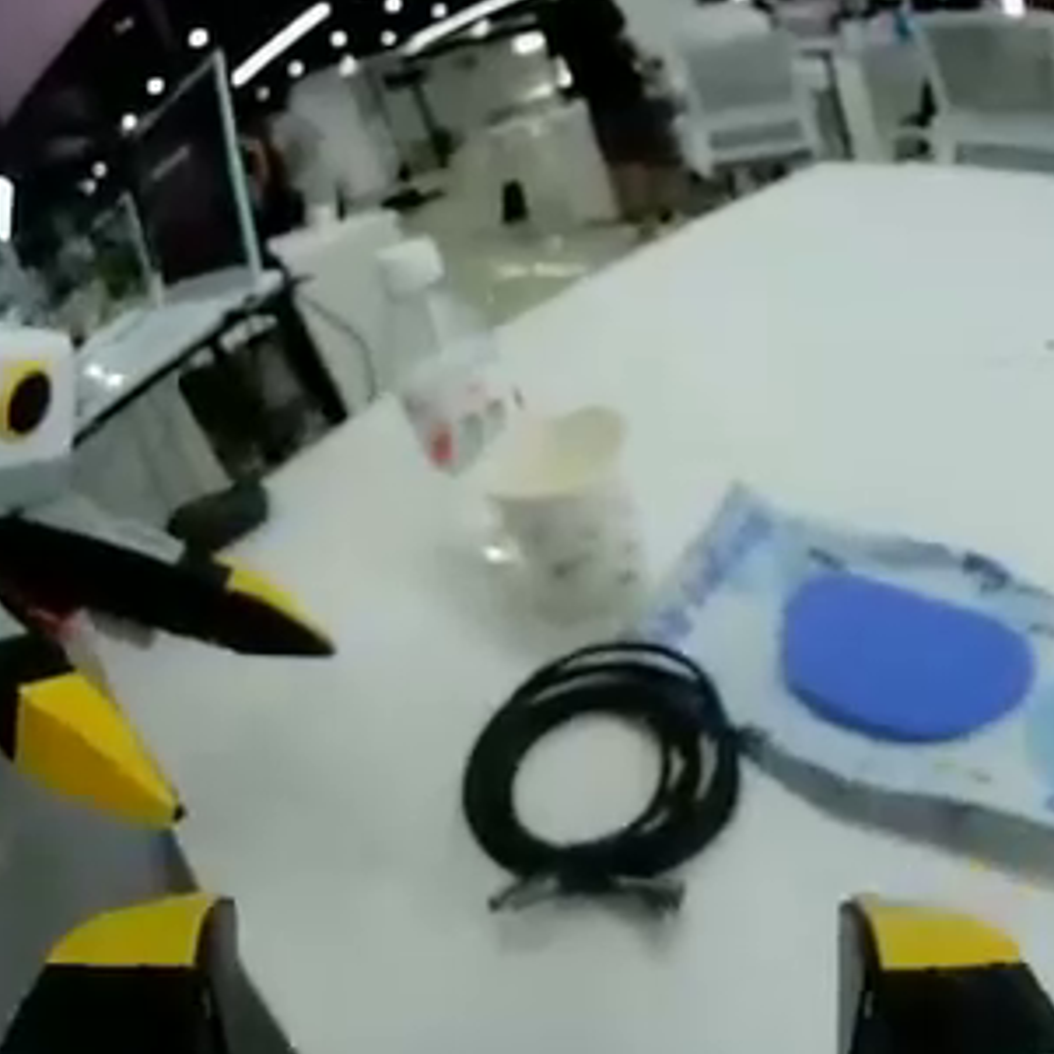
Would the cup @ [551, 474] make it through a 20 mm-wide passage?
no
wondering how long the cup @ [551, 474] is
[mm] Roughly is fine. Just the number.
93
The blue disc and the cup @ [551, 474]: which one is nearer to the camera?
blue disc
